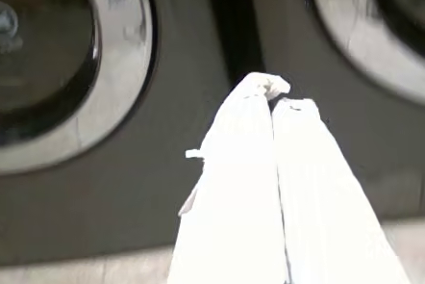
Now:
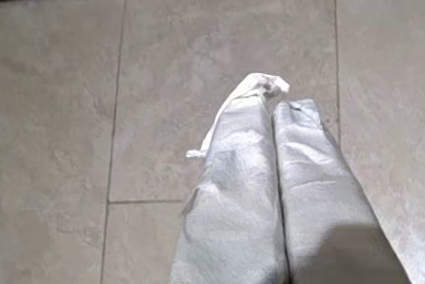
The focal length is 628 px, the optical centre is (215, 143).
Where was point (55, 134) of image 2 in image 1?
out of view
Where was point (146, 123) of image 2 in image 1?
out of view
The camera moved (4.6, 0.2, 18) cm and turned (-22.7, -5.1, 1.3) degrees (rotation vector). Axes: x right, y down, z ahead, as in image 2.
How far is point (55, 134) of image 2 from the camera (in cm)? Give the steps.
In image 1: out of view, so can't triangulate
Depth by eye ≈ 99.2 cm
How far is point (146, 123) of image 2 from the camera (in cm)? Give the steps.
In image 1: out of view, so can't triangulate
Depth by eye ≈ 95.2 cm
